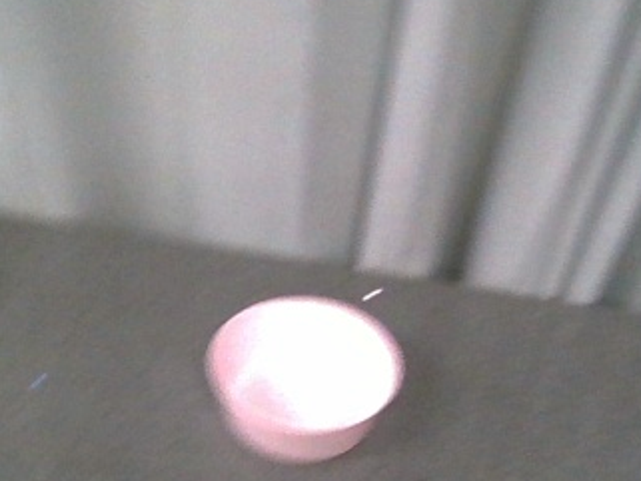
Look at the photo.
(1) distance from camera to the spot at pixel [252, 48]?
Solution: I'd say 57.1 centimetres.
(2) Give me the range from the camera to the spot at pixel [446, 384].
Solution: The depth is 56.3 centimetres.
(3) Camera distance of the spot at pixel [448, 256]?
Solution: 67.5 centimetres, roughly.
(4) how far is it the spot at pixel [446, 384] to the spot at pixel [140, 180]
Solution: About 30.3 centimetres, straight-line.
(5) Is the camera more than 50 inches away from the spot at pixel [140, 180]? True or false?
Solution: false
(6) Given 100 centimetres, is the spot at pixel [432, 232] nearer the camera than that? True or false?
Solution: true
